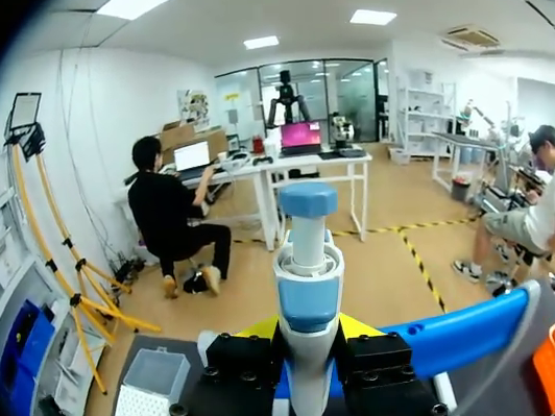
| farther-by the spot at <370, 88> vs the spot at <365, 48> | 0.61 m |
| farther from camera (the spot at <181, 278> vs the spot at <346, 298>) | The spot at <181, 278> |
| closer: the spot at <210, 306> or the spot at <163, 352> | The spot at <163, 352> |
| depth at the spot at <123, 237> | 2.07 m |
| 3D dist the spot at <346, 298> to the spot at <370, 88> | 5.25 m |
